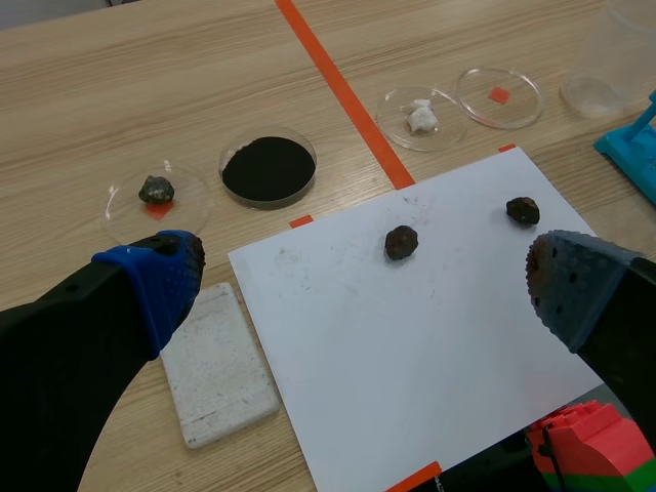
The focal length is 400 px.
Operator: From where the camera stands, is the surface at (36, 135) or the surface at (107, 390) closer?
Robot: The surface at (107, 390).
Operator: Which is further into the scene, the surface at (178, 118) or the surface at (595, 447)?
Robot: The surface at (178, 118).
Operator: Need the closer of the surface at (574, 342) and the surface at (265, 409) to the camera.
Robot: The surface at (574, 342).
Operator: Can you tell how far the surface at (318, 79) is from the camera, in mm?
Robot: 431 millimetres.
